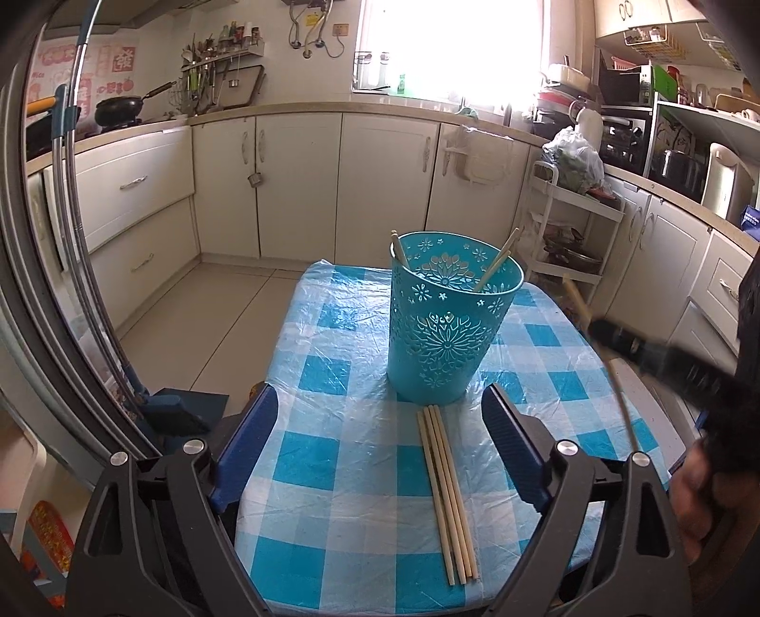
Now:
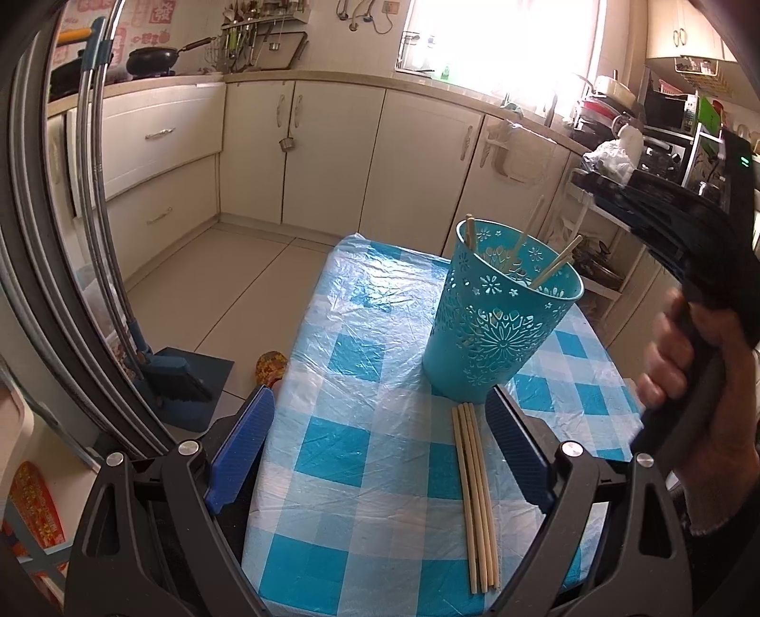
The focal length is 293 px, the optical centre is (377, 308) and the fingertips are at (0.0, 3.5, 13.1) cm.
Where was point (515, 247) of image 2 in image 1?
[459, 252]
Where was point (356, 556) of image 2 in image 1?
[333, 552]
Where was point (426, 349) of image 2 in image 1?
[388, 360]
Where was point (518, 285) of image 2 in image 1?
[445, 289]
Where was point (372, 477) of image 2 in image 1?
[343, 481]
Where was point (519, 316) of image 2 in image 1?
[454, 317]
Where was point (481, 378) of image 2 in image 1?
[437, 380]
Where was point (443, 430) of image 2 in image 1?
[410, 433]
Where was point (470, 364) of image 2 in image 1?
[423, 368]
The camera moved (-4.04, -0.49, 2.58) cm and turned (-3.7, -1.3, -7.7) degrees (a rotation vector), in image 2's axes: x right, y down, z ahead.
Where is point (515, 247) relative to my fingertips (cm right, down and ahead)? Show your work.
Same point in image 1: (459, 252)
Lens distortion: too large to triangulate
Estimated depth ≈ 29.2 cm
Right of the camera ≈ 15.1 cm
Down from the camera ≈ -6.7 cm
Offset = (right, down, depth) − fingertips = (15.1, -6.7, 29.2) − (0.0, 3.5, 13.1) = (15.1, -10.2, 16.1) cm
Would closing now pinch that exact spot? no
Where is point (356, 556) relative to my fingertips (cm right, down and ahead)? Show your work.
Same point in image 1: (333, 552)
Lens distortion: too large to triangulate
Estimated depth ≈ 15.5 cm
Right of the camera ≈ -1.5 cm
Down from the camera ≈ 17.9 cm
Offset = (right, down, depth) − fingertips = (-1.5, 17.9, 15.5) − (0.0, 3.5, 13.1) = (-1.5, 14.4, 2.4) cm
Would closing now pinch that exact spot? no
